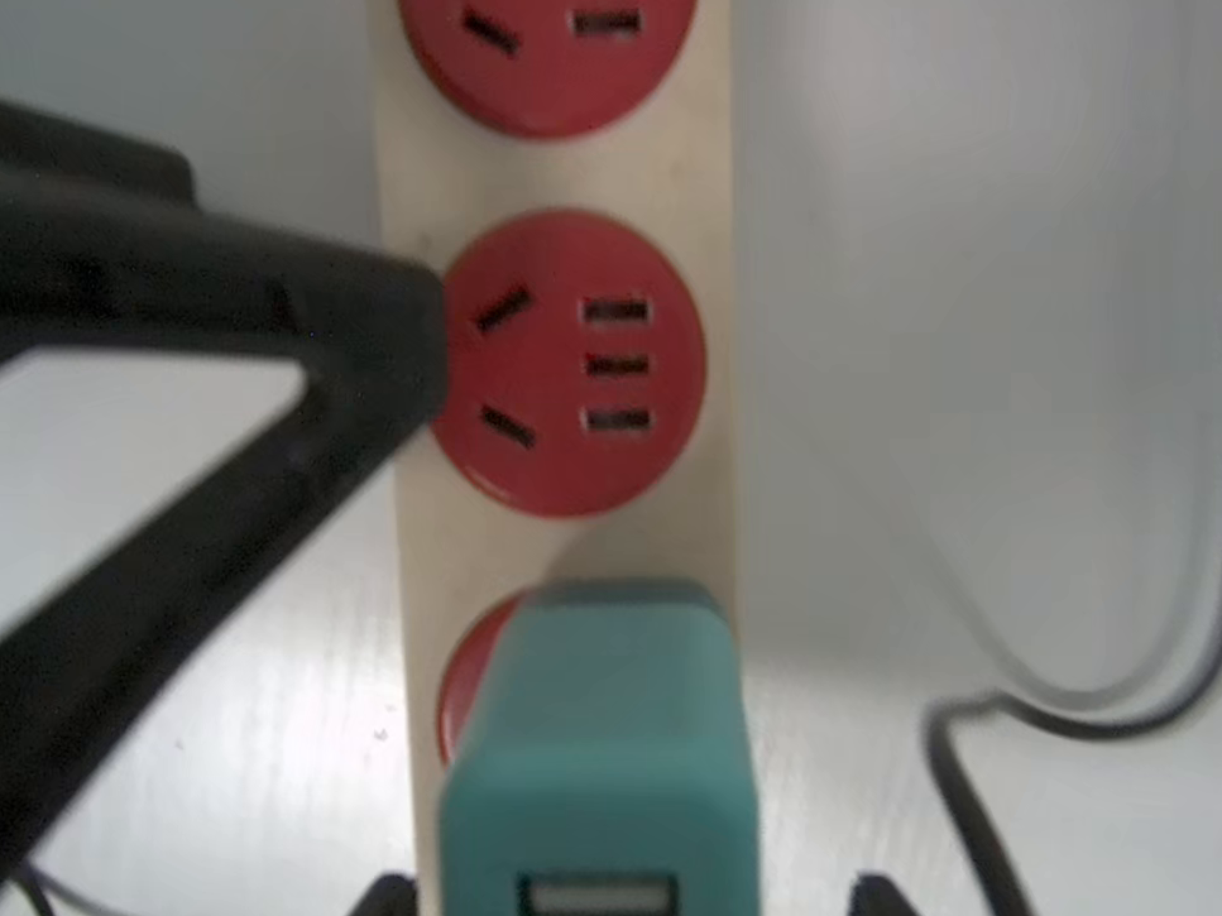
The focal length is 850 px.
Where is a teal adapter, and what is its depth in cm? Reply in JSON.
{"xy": [600, 782], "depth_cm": 6.9}
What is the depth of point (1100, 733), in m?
0.144
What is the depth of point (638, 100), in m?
0.105
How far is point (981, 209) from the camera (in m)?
0.136
